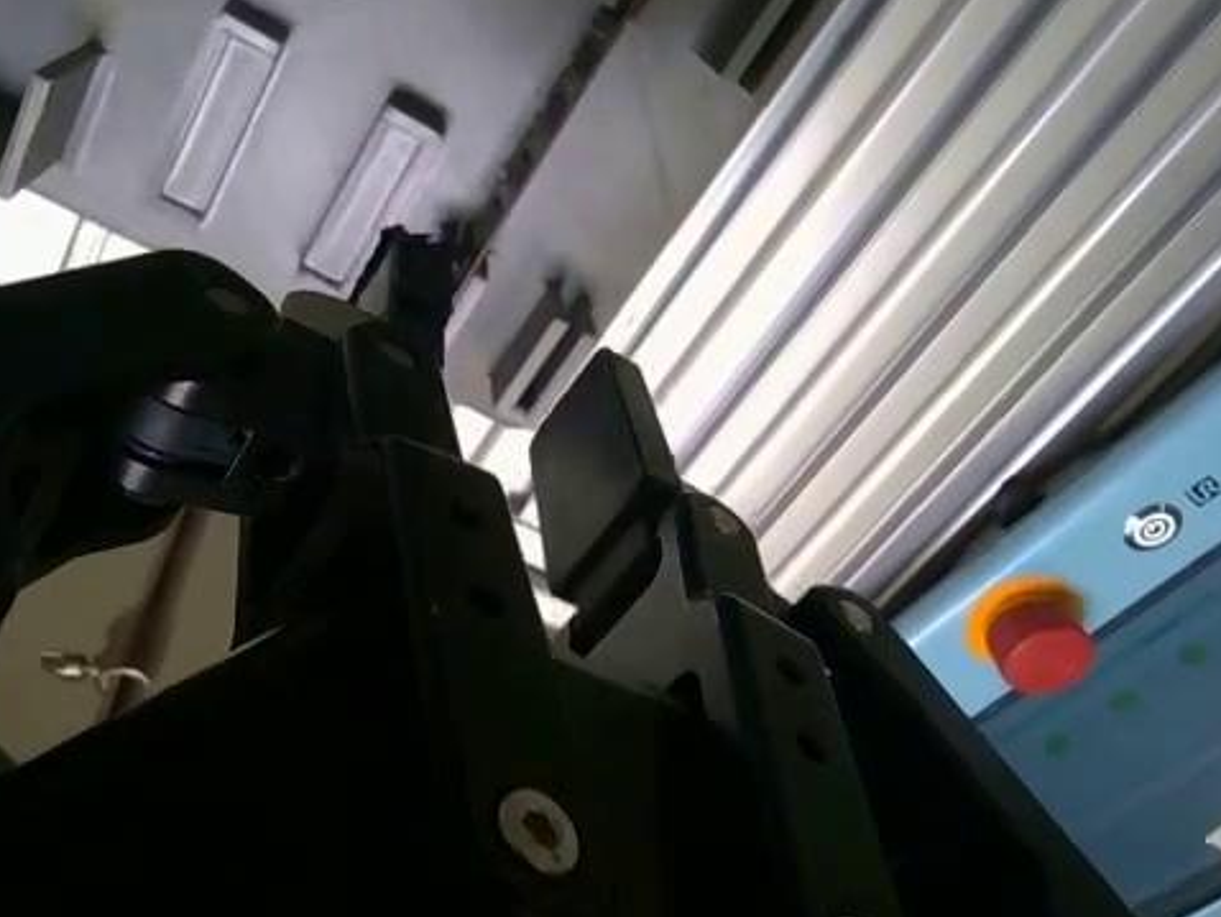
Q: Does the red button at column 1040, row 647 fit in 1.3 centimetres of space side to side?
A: No.
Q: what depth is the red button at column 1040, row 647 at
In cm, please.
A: Approx. 31.1 centimetres.
